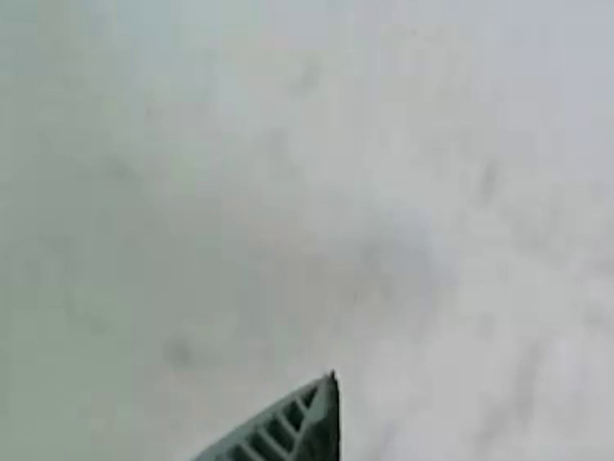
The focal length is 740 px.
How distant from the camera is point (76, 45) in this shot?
20.5cm

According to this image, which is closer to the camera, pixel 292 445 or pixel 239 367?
pixel 292 445

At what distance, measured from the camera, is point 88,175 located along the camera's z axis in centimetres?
19.7

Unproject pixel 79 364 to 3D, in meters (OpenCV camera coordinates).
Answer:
(-0.055, 0.033, 0.186)

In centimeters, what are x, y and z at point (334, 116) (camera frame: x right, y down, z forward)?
(0.7, -3.0, 19.3)

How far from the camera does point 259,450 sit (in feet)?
0.360

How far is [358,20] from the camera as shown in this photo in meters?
0.199

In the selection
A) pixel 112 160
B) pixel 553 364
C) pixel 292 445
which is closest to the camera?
pixel 292 445

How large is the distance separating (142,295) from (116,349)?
1.4 centimetres

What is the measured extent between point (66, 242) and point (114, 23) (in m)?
0.060

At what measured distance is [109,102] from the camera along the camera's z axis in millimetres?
201

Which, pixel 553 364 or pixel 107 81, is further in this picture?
pixel 107 81

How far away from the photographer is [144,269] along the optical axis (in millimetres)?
190

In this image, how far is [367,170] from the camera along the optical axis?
0.189 m

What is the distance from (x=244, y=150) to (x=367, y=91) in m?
0.035

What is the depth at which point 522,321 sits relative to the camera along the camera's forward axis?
177 mm

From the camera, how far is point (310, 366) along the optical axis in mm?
180

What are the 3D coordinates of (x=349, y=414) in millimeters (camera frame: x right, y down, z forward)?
(10, 44, 176)

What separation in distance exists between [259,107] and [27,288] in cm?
7.3

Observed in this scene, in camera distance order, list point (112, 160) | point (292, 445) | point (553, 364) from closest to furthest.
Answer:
1. point (292, 445)
2. point (553, 364)
3. point (112, 160)

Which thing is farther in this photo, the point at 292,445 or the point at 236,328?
the point at 236,328

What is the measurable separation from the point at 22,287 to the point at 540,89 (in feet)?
0.459

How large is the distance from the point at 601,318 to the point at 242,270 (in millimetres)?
89
